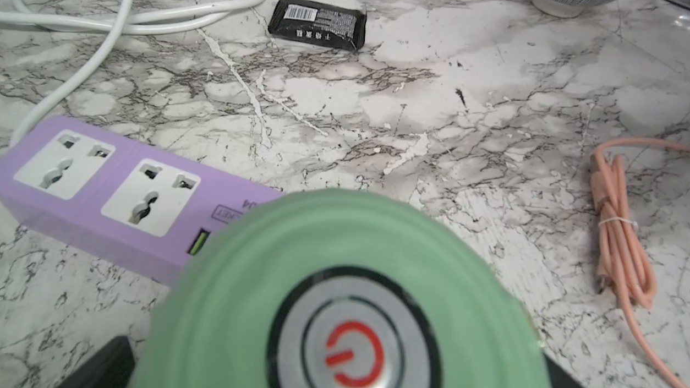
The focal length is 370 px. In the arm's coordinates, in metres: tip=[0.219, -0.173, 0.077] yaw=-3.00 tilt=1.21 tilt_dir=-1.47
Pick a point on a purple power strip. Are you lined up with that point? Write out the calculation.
Purple power strip: pixel (58, 180)
Where the gripper would land if lowered vertically: (311, 352)
Error right in the picture ≈ -0.114 m
Error up in the picture ≈ 0.078 m
Picture right, in the arm's axes = (cos(yaw), sin(yaw)) = (cos(-3.00), sin(-3.00)) = (-0.990, -0.141)
Picture up, in the arm's axes = (-sin(yaw), cos(yaw)) = (0.141, -0.990)
Move = error right × picture right + error up × picture up = -0.114 × (-0.990, -0.141) + 0.078 × (0.141, -0.990) = (0.124, -0.061) m
Target = tip + move = (0.219, -0.173) + (0.124, -0.061) = (0.343, -0.234) m
Length of the move = √(0.124² + (-0.061)²) = 0.138 m
Lined up (within 0.02 m)? 0.138 ≥ 0.02, so no
